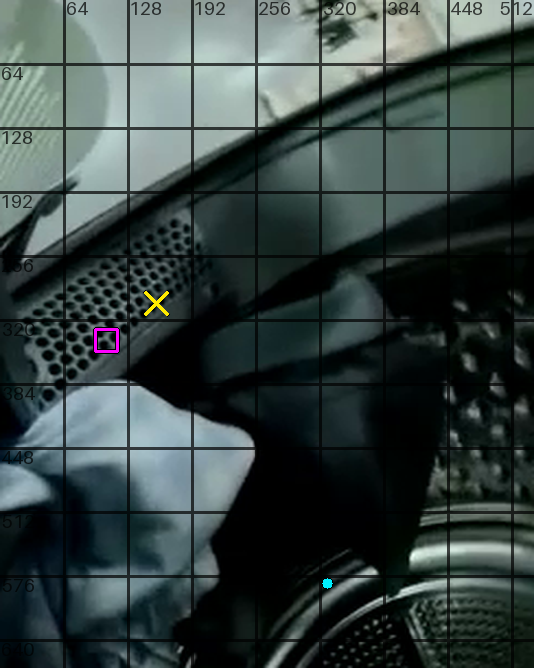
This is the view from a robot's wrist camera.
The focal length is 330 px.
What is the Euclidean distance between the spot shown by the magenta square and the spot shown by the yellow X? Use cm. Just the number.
3.5
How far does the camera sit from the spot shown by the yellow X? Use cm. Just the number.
16.7
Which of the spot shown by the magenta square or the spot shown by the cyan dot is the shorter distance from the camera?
spot shown by the magenta square
